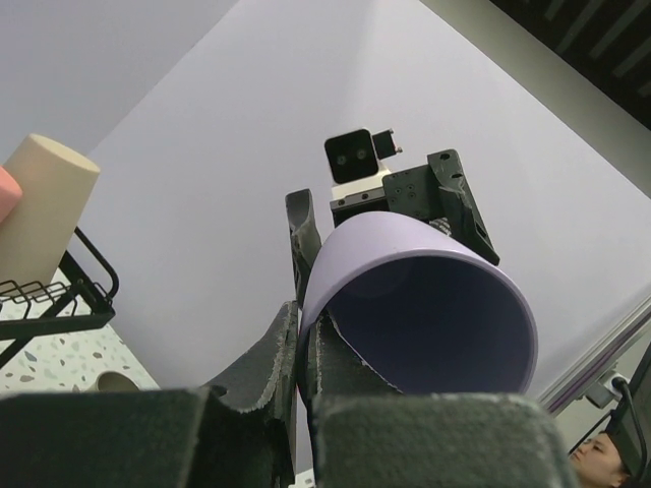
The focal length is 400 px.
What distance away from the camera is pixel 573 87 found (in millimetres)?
1989

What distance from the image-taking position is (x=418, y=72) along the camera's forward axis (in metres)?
0.791

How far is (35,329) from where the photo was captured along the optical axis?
0.297m

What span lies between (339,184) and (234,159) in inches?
22.05

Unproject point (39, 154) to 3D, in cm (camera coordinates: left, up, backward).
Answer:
(24.3, 7.8, -32.6)

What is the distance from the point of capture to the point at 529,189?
2.417 ft

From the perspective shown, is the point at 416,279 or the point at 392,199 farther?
the point at 392,199

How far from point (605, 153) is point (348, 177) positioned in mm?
2115

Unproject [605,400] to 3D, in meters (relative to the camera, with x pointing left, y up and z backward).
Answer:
(-0.471, -0.263, -0.674)

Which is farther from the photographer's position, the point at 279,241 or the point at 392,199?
the point at 279,241

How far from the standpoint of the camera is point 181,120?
88.1 centimetres

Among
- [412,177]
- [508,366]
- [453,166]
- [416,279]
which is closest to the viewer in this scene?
[508,366]

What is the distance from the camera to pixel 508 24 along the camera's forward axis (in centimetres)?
205.7

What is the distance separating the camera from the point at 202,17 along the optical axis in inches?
33.64

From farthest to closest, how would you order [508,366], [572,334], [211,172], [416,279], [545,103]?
1. [545,103]
2. [211,172]
3. [572,334]
4. [416,279]
5. [508,366]

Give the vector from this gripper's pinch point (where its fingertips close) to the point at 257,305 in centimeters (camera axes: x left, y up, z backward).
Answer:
(14.4, -9.5, -66.7)

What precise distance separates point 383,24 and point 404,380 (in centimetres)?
83.2

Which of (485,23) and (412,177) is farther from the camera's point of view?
(485,23)

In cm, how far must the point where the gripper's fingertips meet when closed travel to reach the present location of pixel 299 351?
2.9

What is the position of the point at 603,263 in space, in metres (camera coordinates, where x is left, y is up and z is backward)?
(-0.489, -0.030, -0.706)

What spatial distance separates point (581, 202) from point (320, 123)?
1.709ft

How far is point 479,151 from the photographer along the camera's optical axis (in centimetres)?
75.8

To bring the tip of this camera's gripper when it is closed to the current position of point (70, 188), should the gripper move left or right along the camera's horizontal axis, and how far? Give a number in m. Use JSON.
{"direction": "left", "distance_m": 0.220}

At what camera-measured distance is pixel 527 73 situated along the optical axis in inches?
79.39

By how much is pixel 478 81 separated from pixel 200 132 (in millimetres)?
588

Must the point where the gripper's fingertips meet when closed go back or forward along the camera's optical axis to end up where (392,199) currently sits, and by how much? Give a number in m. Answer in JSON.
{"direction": "forward", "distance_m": 0.162}
